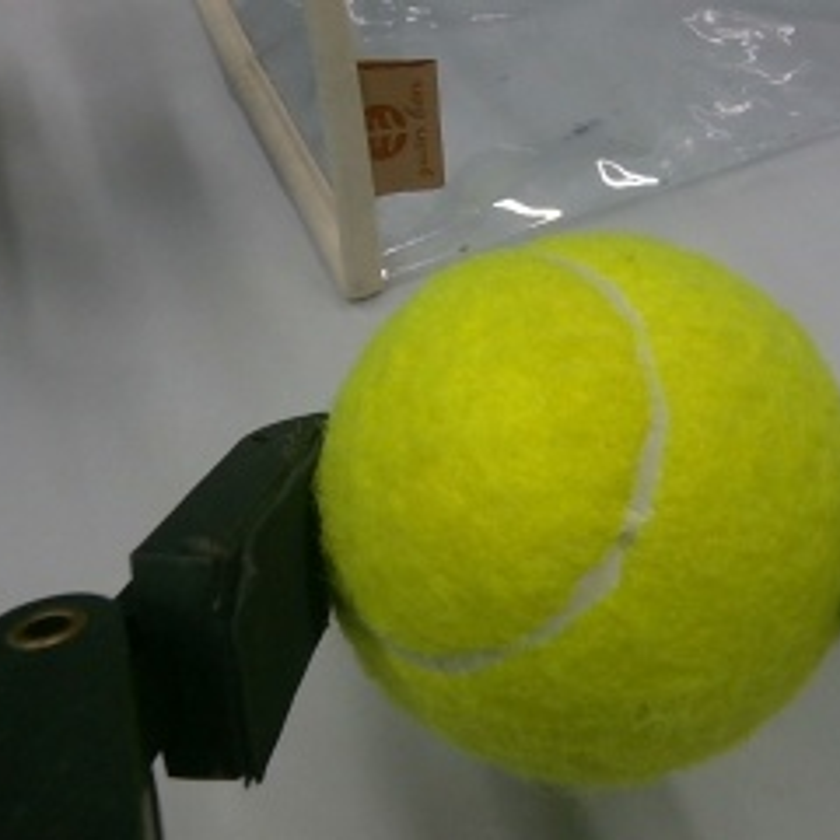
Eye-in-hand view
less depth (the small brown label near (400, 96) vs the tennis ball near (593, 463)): tennis ball
